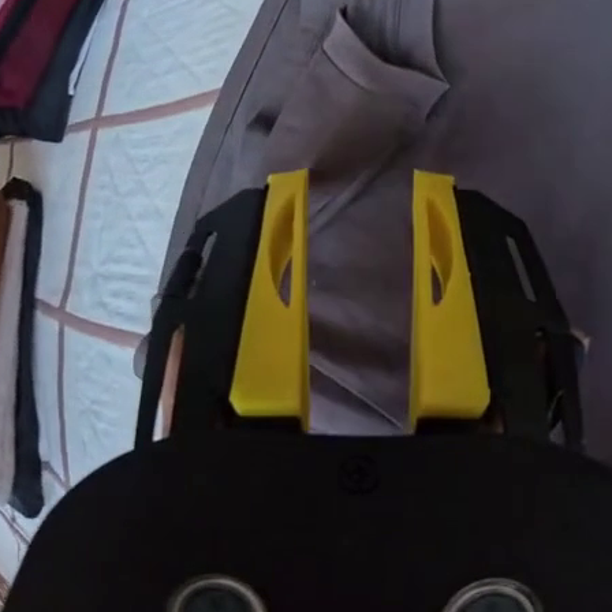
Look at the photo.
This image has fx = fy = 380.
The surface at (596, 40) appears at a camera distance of 14.0 cm.
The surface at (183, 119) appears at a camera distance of 27.7 cm.
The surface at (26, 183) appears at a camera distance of 36.5 cm.
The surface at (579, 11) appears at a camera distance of 14.0 cm.
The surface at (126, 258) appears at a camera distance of 30.9 cm.
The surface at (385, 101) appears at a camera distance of 17.9 cm.
